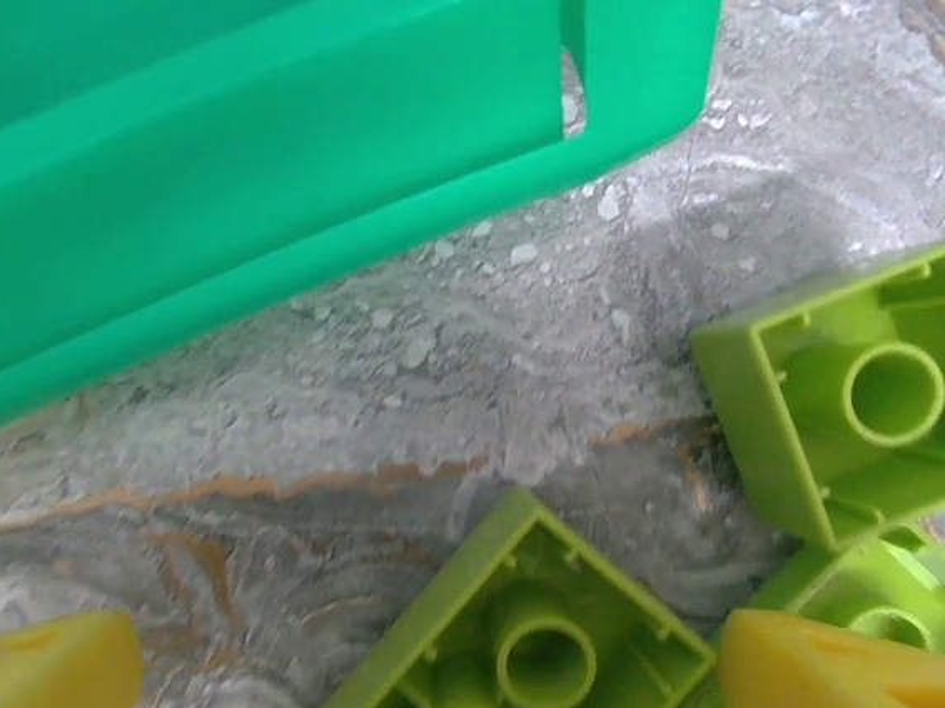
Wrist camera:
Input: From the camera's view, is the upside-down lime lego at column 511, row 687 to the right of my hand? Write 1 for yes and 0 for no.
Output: 1
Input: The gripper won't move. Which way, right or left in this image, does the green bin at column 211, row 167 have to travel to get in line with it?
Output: right
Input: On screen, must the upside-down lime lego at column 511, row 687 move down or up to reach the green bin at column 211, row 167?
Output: up
